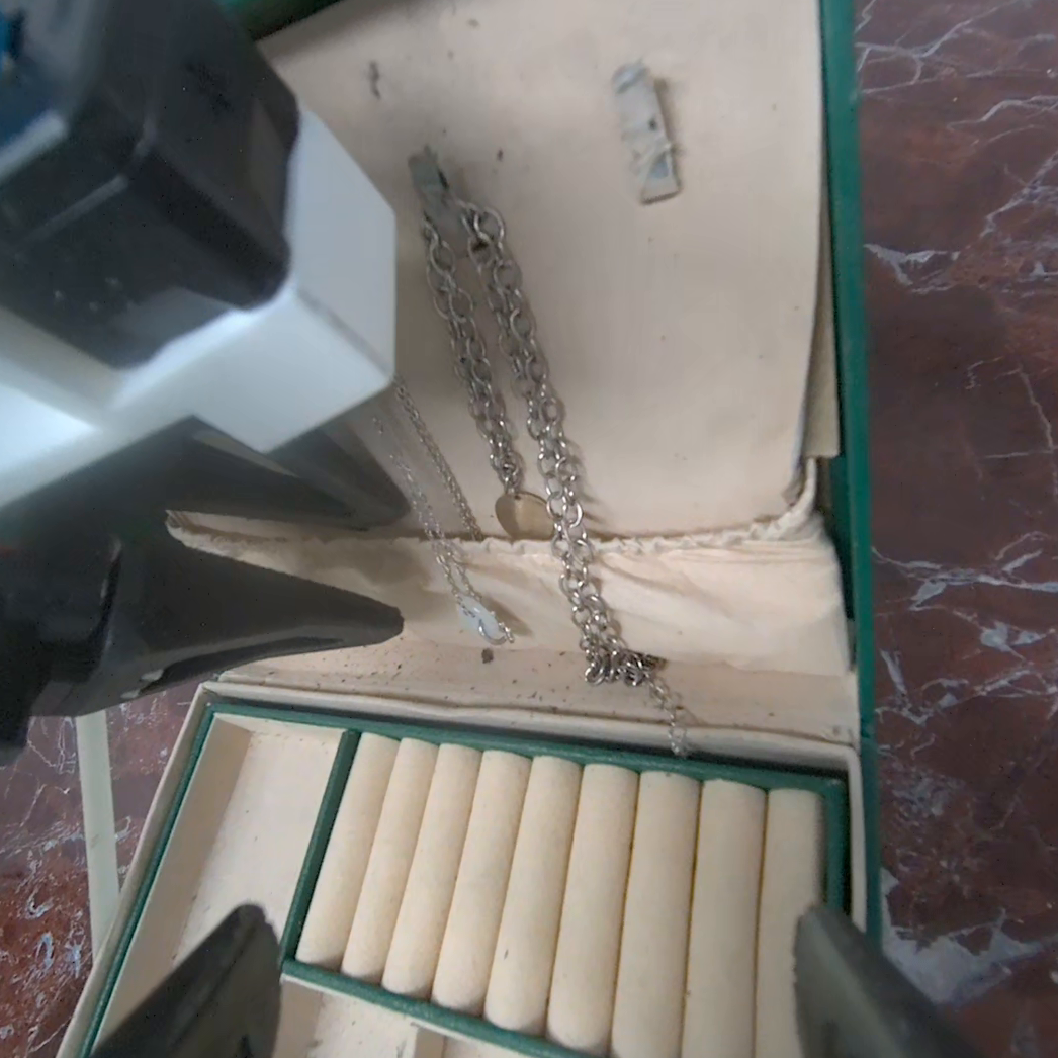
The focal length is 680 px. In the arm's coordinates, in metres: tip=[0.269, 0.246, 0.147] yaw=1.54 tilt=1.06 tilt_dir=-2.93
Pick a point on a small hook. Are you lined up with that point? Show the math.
Small hook: at (431, 170)
Going straight down, the gripper lands at: (681, 961)
Offset right in the picture ≈ -0.010 m
Offset up in the picture ≈ 0.126 m
Picture right, in the arm's axes = (cos(yaw), sin(yaw)) = (cos(1.54), sin(1.54)) = (0.031, 1.000)
Picture up, in the arm's axes = (-sin(yaw), cos(yaw)) = (-1.000, 0.031)
Move = offset right × picture right + offset up × picture up = -0.010 × (0.031, 1.000) + 0.126 × (-1.000, 0.031) = (-0.126, -0.006) m
New position = tip + move = (0.269, 0.246) + (-0.126, -0.006) = (0.143, 0.240) m
Length of the move = √((-0.126)² + (-0.006)²) = 0.126 m
Lined up (within 0.02 m)? 0.126 ≥ 0.02, so no
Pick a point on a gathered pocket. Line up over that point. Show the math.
Gathered pocket: at (718, 574)
Going straight down, the gripper lands at: (681, 961)
Offset right in the picture ≈ 0.025 m
Offset up in the picture ≈ 0.075 m
Picture right, in the arm's axes = (cos(yaw), sin(yaw)) = (cos(1.54), sin(1.54)) = (0.031, 1.000)
Picture up, in the arm's axes = (-sin(yaw), cos(yaw)) = (-1.000, 0.031)
Move = offset right × picture right + offset up × picture up = 0.025 × (0.031, 1.000) + 0.075 × (-1.000, 0.031) = (-0.074, 0.027) m
New position = tip + move = (0.269, 0.246) + (-0.074, 0.027) = (0.195, 0.273) m
Length of the move = √((-0.074)² + 0.027²) = 0.079 m
Lined up to begin with (within 0.02 m)? 0.079 ≥ 0.02, so no
